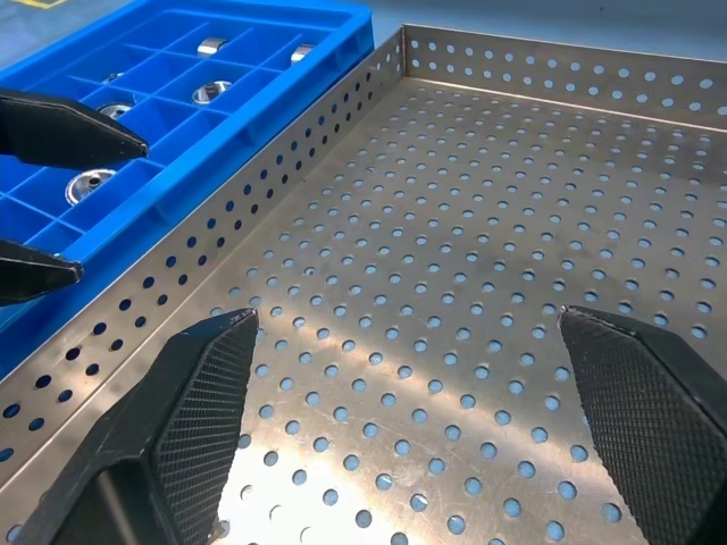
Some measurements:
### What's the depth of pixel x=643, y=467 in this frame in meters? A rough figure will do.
around 0.07 m

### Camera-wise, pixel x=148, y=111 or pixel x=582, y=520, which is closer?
pixel x=582, y=520

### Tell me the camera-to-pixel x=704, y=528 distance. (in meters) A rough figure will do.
around 0.06 m

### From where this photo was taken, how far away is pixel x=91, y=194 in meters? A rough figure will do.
around 0.27 m

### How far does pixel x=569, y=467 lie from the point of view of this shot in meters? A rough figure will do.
around 0.18 m

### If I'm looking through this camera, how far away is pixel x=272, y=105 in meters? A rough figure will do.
around 0.28 m

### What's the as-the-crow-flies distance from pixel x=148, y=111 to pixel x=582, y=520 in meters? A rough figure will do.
around 0.37 m

